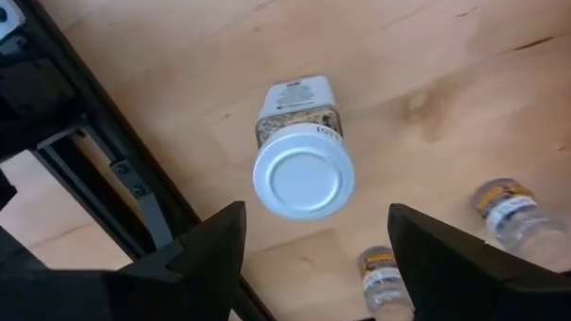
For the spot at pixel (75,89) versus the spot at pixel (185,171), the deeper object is the spot at pixel (185,171).
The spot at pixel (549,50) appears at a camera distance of 20.7 centimetres.
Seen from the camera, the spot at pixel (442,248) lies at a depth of 7.4 centimetres.
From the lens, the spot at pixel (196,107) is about 23.2 centimetres away.
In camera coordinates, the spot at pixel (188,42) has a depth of 21.0 centimetres.
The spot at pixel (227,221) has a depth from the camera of 8.6 centimetres.
